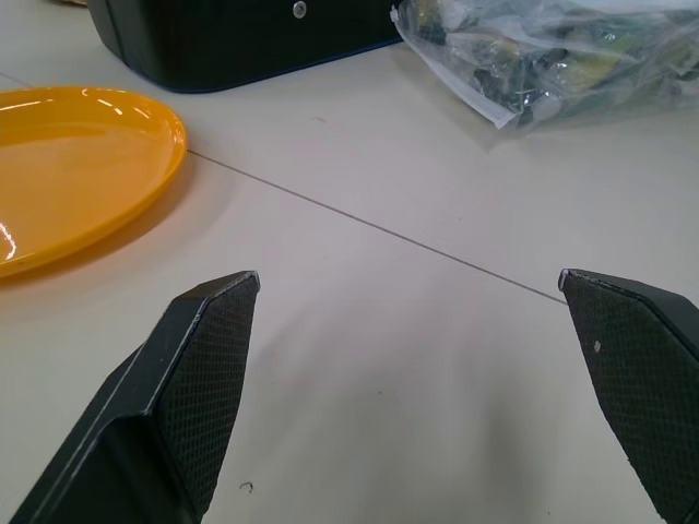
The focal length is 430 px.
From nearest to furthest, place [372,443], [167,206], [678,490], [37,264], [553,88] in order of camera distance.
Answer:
1. [678,490]
2. [372,443]
3. [37,264]
4. [167,206]
5. [553,88]

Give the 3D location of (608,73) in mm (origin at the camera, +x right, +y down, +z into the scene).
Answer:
(214, -152, 345)

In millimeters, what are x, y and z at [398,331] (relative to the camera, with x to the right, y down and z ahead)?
(23, 30, 186)

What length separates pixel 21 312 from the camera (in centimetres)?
18.5

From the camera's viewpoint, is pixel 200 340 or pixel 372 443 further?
pixel 372 443

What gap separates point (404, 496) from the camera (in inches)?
5.27

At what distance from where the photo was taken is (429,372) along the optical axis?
0.557 ft

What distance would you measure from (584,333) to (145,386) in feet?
0.288

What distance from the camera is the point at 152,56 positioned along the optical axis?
34.2 cm

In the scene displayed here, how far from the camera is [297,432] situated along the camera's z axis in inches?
5.75

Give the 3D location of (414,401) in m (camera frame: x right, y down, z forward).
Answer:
(0.026, 0.052, 0.160)

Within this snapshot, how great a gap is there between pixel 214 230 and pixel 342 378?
11.8cm

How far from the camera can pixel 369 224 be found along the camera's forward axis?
0.252m

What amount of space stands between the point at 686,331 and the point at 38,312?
0.727 ft

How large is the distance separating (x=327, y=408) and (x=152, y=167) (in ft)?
0.638

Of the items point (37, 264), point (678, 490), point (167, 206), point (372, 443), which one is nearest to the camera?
point (678, 490)

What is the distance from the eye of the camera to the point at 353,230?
0.801 feet

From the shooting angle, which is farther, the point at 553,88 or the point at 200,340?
the point at 553,88

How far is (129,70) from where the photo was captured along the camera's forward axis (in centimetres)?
40.3

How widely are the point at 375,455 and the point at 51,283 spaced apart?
16.6cm

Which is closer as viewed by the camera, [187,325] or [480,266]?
[187,325]

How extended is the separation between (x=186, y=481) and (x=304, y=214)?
0.201 meters

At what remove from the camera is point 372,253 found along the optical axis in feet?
0.753
